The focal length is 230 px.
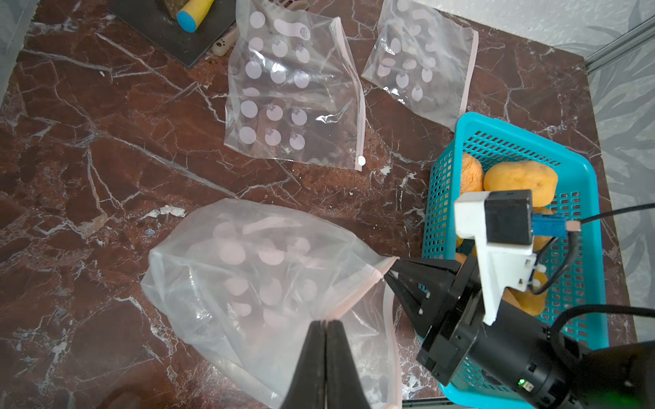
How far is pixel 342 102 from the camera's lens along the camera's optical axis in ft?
1.290

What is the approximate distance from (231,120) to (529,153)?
1.561 feet

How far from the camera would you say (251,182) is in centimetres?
34.8

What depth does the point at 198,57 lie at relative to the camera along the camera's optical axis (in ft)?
1.180

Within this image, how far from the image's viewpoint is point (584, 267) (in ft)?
1.138

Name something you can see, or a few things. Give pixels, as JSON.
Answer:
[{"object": "bag", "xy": [248, 276]}]

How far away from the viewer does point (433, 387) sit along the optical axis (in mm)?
354

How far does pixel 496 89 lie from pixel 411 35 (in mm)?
224

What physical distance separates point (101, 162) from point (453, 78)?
0.615 m

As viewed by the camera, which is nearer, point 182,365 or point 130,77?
point 182,365

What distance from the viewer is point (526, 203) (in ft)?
0.480

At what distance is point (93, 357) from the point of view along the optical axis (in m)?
0.271

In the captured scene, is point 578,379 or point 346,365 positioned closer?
point 346,365

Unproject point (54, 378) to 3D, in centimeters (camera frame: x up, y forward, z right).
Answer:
(-18.7, 26.0, -30.8)

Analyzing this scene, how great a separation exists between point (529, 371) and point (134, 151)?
478 millimetres

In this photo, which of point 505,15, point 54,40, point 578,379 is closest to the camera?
point 578,379

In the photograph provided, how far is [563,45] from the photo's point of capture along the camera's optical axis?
22.92 inches

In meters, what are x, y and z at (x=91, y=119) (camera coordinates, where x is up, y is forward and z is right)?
(0.108, 0.315, -0.323)
